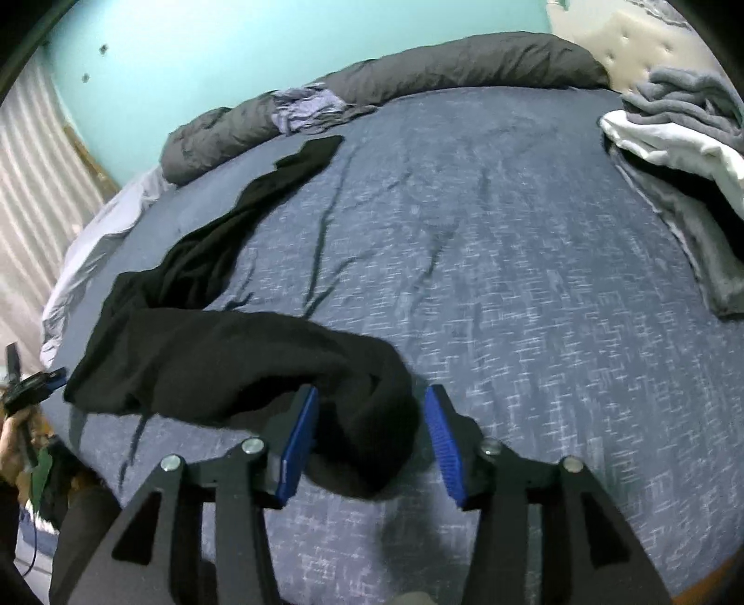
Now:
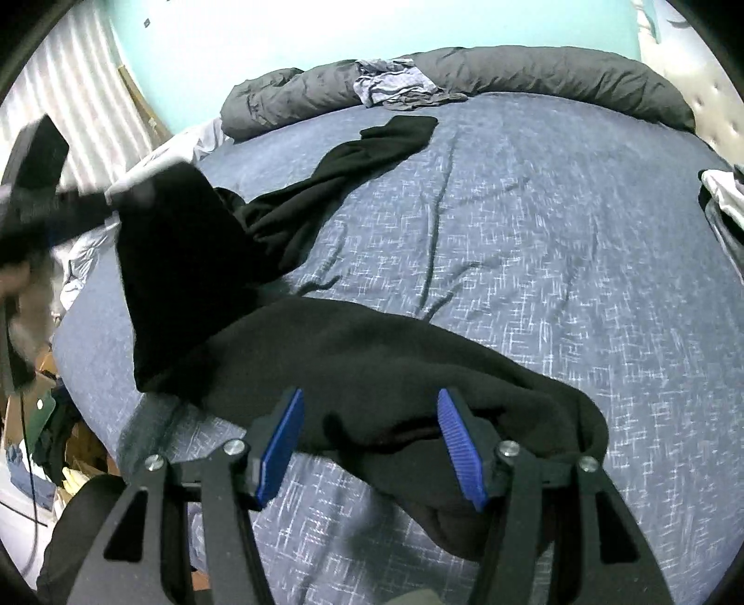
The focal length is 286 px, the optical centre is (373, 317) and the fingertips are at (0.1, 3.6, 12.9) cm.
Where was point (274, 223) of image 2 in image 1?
[196, 258]
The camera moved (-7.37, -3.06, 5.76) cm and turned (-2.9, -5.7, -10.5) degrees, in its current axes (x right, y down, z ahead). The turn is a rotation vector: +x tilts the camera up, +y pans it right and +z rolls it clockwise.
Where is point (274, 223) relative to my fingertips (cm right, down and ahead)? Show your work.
Match in image 1: (196, 258)
Lens distortion: too large to triangulate
Depth by eye ≈ 30.9 cm
Right of the camera ≈ -11.7 cm
Down from the camera ≈ -11.1 cm
Offset = (right, down, depth) - fingertips = (-11.7, -11.1, 30.9) - (0.1, 3.6, 12.9) = (-11.8, -14.7, 18.0) cm
Between the fingers? no
